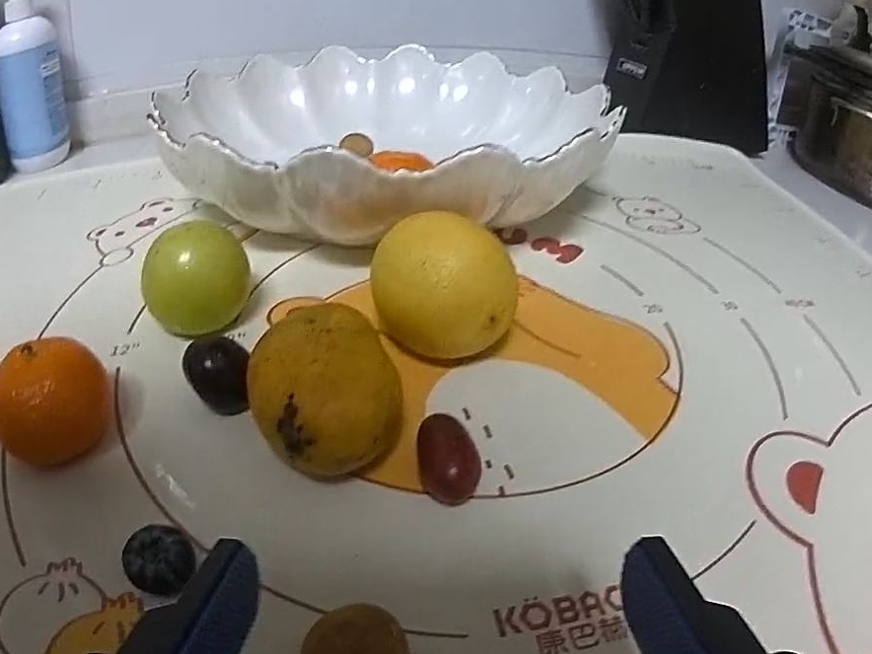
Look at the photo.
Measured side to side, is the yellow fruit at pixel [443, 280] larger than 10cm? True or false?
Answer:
false
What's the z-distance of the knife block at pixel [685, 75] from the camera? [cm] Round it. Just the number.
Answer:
46
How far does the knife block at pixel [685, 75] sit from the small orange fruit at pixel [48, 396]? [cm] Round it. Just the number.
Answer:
52
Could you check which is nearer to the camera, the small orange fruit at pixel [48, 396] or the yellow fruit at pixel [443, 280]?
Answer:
small orange fruit
